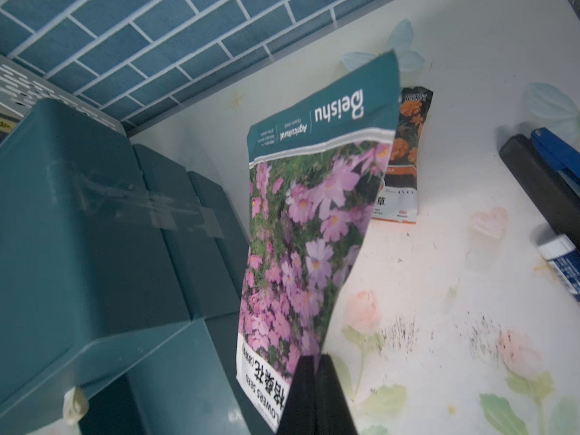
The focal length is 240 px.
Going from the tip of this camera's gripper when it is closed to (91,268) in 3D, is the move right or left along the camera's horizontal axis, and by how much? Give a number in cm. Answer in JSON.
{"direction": "left", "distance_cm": 13.6}

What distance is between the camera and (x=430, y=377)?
0.26 metres

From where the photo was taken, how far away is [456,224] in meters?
0.28

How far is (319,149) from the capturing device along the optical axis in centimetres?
10.8

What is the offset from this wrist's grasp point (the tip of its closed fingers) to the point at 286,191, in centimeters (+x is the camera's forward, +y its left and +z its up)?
(3.3, 0.9, 6.5)

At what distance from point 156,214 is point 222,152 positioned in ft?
0.76

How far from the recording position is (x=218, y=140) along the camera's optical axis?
18.24 inches

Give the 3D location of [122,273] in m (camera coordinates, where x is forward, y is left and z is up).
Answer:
(0.183, 0.118, -0.038)

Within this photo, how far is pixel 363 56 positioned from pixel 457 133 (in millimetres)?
185

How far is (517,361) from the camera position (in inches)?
9.09

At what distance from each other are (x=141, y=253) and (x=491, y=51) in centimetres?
45.5

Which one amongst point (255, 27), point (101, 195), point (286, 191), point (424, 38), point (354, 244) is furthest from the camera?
point (255, 27)

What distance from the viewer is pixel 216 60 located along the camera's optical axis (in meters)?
0.47

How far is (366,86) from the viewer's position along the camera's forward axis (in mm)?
92

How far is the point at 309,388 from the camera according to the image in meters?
0.07

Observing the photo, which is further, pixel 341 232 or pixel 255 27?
pixel 255 27

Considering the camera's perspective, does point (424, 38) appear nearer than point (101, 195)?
No

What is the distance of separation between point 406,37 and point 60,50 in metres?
0.55

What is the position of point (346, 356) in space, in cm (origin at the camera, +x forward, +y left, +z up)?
(29.8, -7.1, -16.4)

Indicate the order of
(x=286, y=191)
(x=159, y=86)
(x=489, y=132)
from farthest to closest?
(x=159, y=86) > (x=489, y=132) > (x=286, y=191)

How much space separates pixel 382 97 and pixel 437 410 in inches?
12.46

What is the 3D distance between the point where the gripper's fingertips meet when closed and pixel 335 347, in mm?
241

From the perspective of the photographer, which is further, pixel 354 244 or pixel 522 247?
pixel 522 247

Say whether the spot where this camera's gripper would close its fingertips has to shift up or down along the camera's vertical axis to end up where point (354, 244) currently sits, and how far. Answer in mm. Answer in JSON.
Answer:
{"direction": "up", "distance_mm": 44}

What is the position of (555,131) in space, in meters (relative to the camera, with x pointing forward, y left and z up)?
(0.258, -0.304, 0.092)

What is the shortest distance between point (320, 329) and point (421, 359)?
0.831 ft

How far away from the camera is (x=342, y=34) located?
0.40 metres
